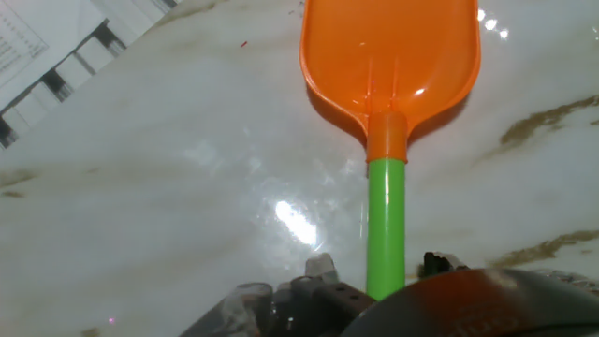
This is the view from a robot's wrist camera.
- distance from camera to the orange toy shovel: 10.2 inches.
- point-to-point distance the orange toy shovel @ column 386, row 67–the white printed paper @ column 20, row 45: 9.7 inches.
